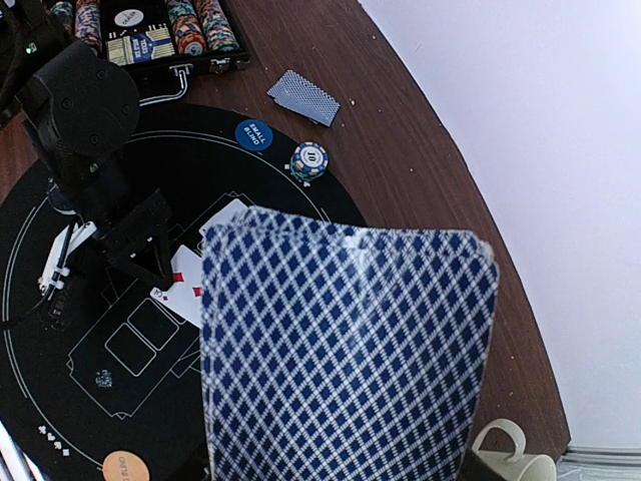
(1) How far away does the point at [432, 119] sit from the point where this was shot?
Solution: around 0.566 m
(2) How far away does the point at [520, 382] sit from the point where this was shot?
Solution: around 0.456 m
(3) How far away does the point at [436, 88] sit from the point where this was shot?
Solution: around 0.570 m
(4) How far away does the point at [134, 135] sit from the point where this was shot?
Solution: around 0.348 m
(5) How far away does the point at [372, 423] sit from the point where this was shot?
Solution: around 0.061 m
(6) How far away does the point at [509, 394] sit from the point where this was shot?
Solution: around 0.440 m
